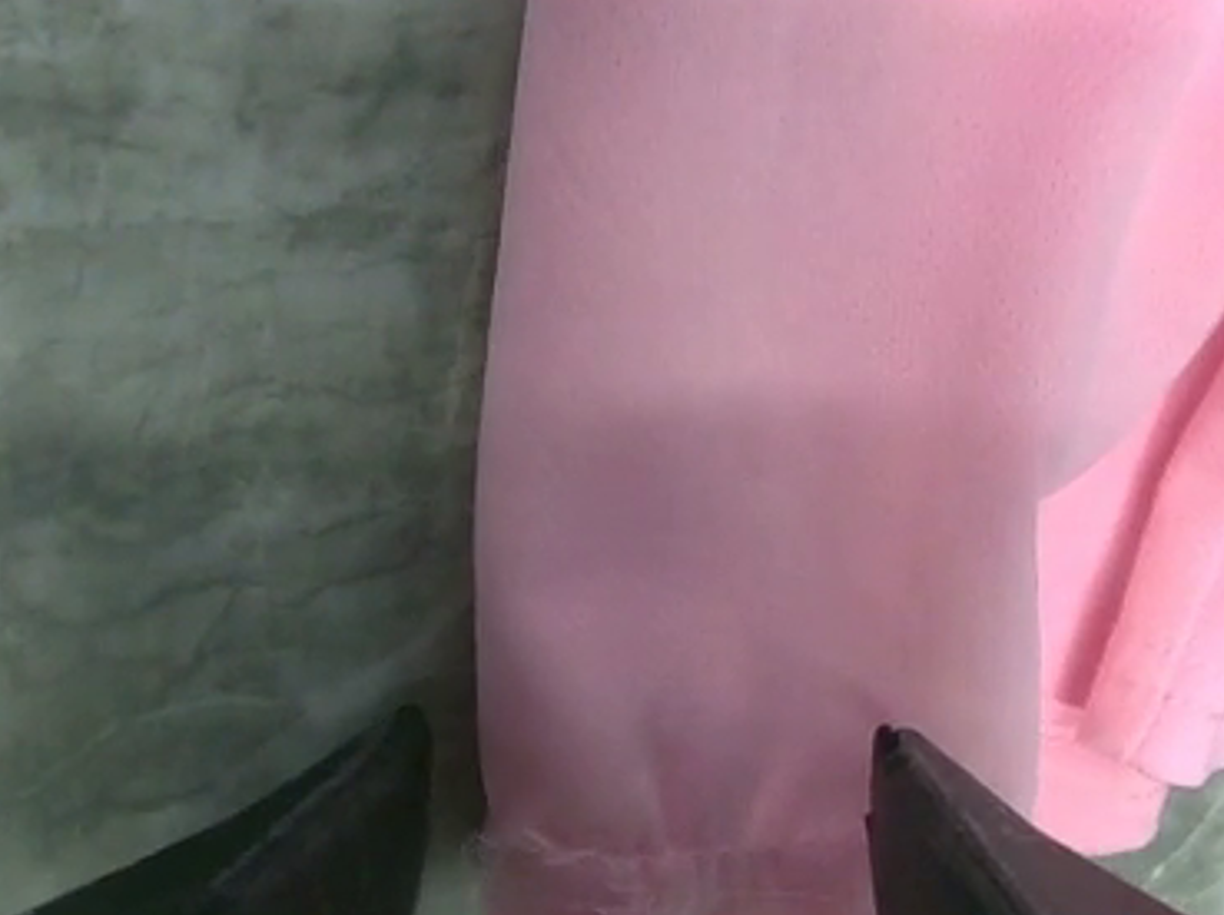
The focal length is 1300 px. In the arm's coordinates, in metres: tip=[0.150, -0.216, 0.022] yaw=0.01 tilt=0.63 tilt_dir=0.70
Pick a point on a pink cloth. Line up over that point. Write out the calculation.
Pink cloth: at (1109, 240)
Going straight down, the gripper lands at: (630, 734)
Error right in the image ≈ 0.063 m
Error up in the image ≈ 0.051 m
Image right, in the arm's axes = (cos(yaw), sin(yaw)) = (cos(0.01), sin(0.01)) = (1.000, 0.010)
Image up, in the arm's axes = (-sin(yaw), cos(yaw)) = (-0.010, 1.000)
Move = error right * image right + error up * image up = 0.063 * (1.000, 0.010) + 0.051 * (-0.010, 1.000) = (0.062, 0.052) m
Target = tip + move = (0.150, -0.216) + (0.062, 0.052) = (0.212, -0.164) m
Distance to move = sqrt(0.062^2 + 0.052^2) = 0.081 m
Lined up before moving (within 0.02 m)? 0.081 >= 0.02, so no
